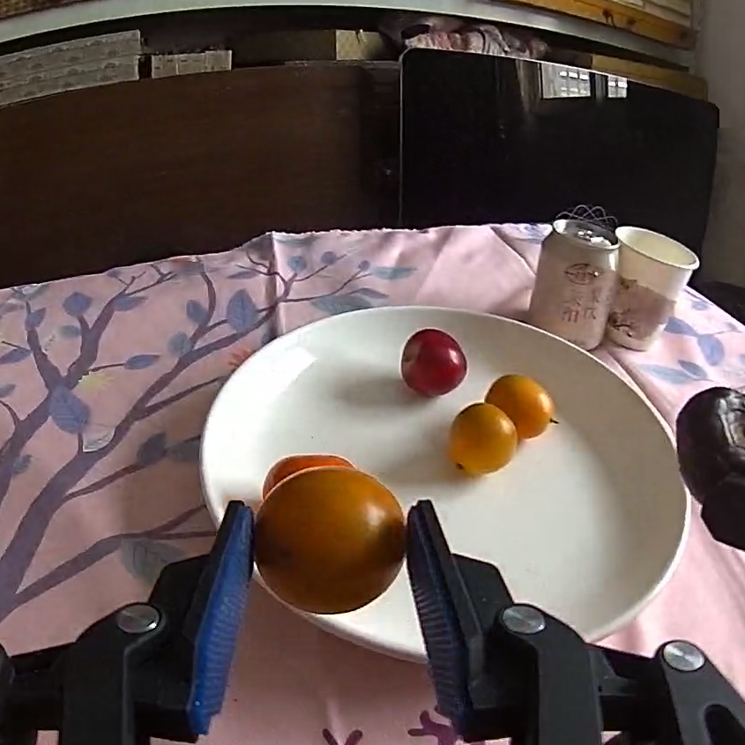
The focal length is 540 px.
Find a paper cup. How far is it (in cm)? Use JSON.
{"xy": [656, 266], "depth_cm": 34.2}
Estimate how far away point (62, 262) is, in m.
0.957
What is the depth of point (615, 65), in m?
1.008
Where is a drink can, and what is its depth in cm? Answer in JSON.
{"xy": [573, 290], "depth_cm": 36.0}
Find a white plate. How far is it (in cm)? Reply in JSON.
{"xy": [583, 525], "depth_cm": 25.2}
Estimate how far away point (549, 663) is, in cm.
6.2
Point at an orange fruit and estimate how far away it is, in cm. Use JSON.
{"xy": [328, 537], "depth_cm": 11.0}
